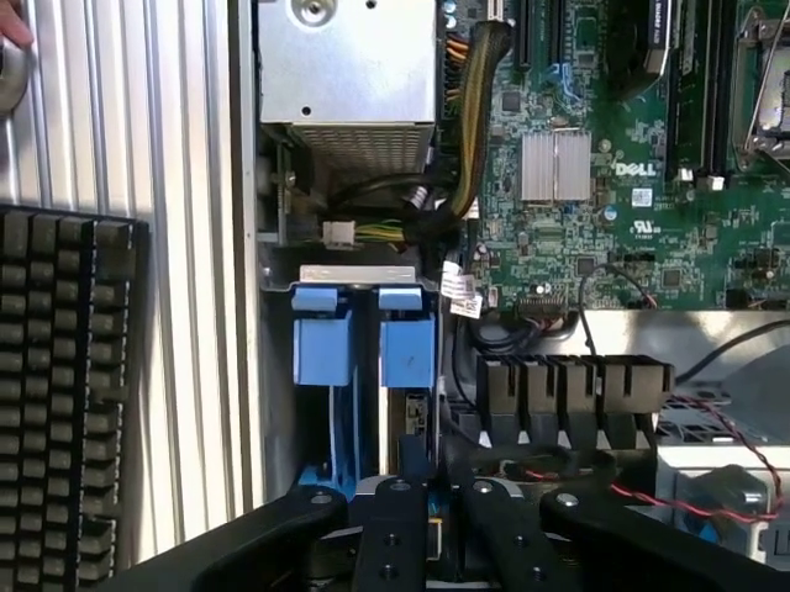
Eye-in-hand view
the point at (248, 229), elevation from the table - 0.17 meters
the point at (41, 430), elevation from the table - 0.04 meters
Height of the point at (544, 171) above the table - 0.02 meters
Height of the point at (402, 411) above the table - 0.15 meters
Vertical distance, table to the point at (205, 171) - 0.00 meters
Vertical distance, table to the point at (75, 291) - 0.04 meters
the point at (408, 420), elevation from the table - 0.15 meters
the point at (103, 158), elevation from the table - 0.00 meters
